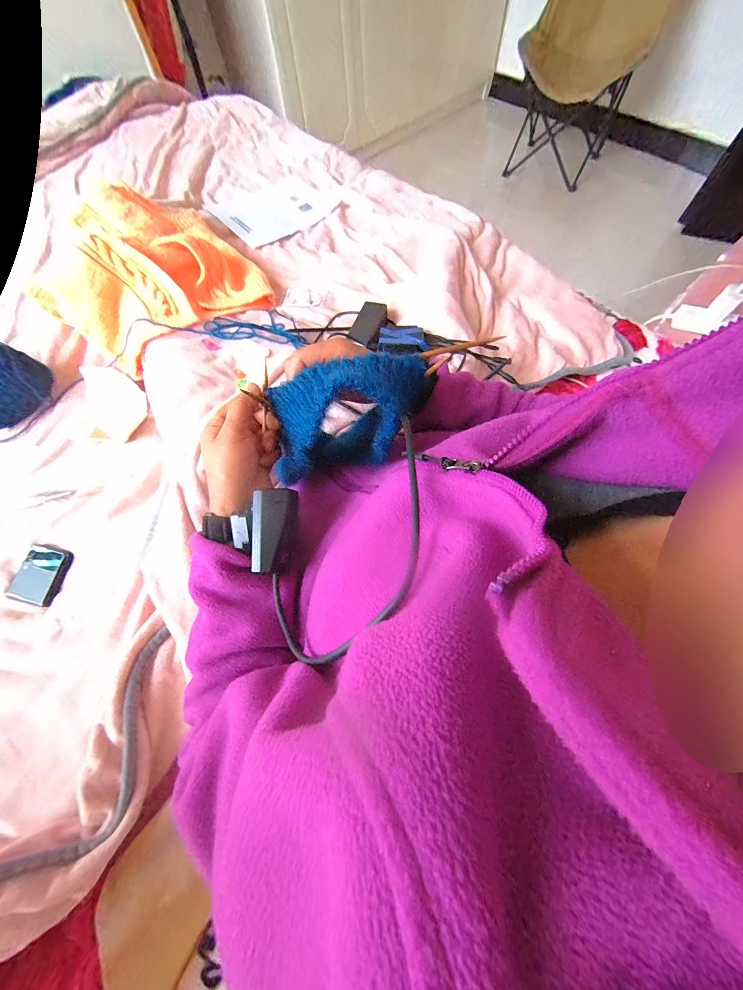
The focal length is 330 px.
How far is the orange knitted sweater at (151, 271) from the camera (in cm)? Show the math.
Endpoints: (101, 183), (261, 309)
Physical span: about 41.0 cm
Apparent span = sqrt((261 - 101)^2 + (309 - 183)^2) = 204 px
Depth = focal length * physical span / apparent span = 330 * 41.0 / 204 = 66.3 cm
